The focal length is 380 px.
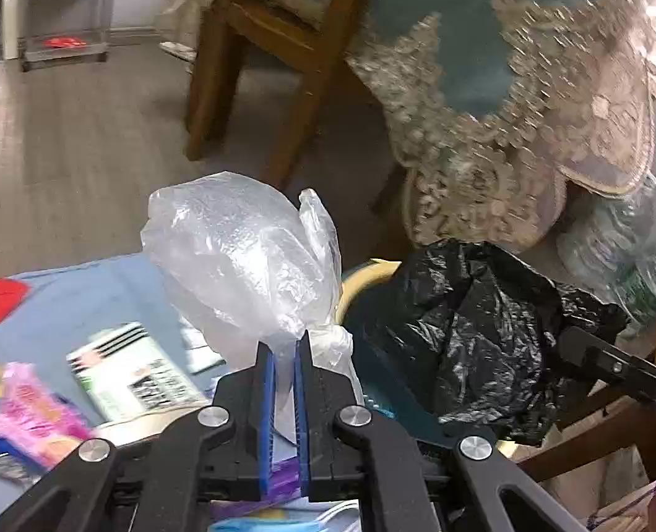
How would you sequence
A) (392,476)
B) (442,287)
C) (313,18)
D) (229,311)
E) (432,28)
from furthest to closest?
1. (313,18)
2. (432,28)
3. (442,287)
4. (229,311)
5. (392,476)

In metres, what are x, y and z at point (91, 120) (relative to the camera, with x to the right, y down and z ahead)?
(-0.637, -0.400, 0.840)

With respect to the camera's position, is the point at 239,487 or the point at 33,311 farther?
the point at 33,311

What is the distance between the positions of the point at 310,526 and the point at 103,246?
60.6 centimetres

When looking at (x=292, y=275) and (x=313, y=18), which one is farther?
(x=313, y=18)

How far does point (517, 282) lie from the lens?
202mm

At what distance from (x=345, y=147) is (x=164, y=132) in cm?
55.3

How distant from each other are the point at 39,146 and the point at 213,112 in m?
0.459

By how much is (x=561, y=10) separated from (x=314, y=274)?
1.139ft

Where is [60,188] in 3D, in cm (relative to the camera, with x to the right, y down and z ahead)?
(-56.6, -16.4, 65.6)

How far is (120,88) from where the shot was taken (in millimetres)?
986

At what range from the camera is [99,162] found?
749 millimetres

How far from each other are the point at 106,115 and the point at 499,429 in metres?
1.111

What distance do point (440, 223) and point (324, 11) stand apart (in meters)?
0.328

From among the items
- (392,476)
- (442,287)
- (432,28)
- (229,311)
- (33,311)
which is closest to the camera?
(392,476)

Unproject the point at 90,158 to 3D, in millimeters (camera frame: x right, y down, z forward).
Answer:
(-554, -253, 743)

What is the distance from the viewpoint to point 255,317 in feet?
0.341

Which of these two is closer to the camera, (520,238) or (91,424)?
(91,424)

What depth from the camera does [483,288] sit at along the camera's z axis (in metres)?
0.207

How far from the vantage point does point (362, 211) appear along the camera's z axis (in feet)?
3.145

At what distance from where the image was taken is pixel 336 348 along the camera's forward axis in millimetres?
131

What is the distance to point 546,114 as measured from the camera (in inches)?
11.66

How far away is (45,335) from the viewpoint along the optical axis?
0.861 feet
